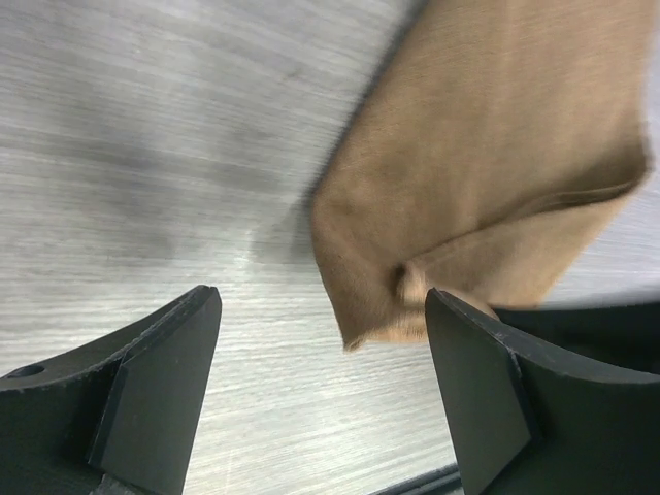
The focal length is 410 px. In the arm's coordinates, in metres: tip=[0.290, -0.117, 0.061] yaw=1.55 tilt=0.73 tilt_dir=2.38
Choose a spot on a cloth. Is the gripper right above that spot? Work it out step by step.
Cloth: pixel (493, 150)
Spot straight below the gripper: (267, 256)
Gap right in the image ≈ 0.146 m
Gap up in the image ≈ 0.040 m
Image right, in the arm's axes = (cos(yaw), sin(yaw)) = (cos(1.55), sin(1.55)) = (0.021, 1.000)
Image up, in the arm's axes = (-sin(yaw), cos(yaw)) = (-1.000, 0.021)
Move = gap right × image right + gap up × image up = 0.146 × (0.021, 1.000) + 0.040 × (-1.000, 0.021) = (-0.037, 0.147) m
New position = tip + move = (0.290, -0.117) + (-0.037, 0.147) = (0.253, 0.030) m
Length of the move = √((-0.037)² + 0.147²) = 0.152 m
Lined up (within 0.02 m)? 0.152 ≥ 0.02, so no
